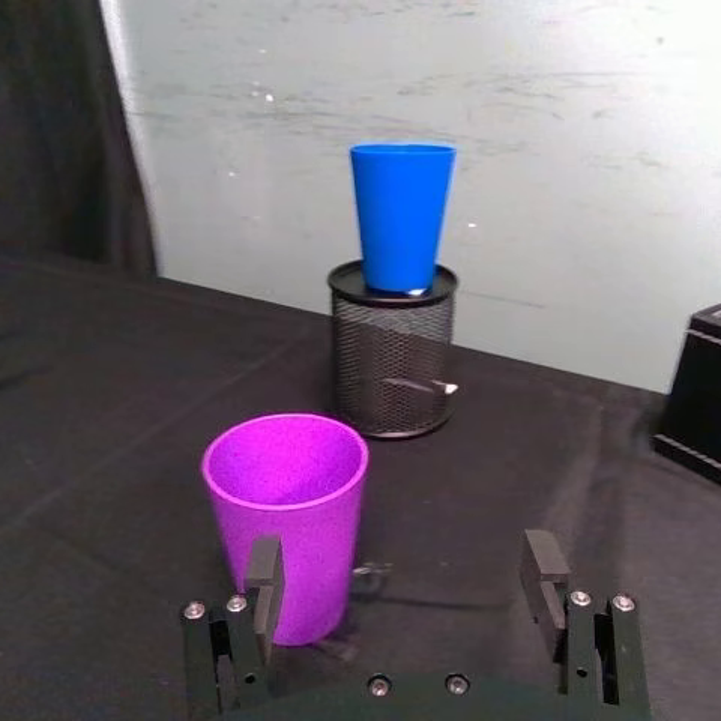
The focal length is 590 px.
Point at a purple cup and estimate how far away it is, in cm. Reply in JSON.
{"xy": [286, 473], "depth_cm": 26.6}
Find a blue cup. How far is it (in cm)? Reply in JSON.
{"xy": [401, 181], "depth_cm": 32.8}
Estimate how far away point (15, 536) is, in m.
0.300
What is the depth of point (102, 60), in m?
0.937
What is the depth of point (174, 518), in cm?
31.5
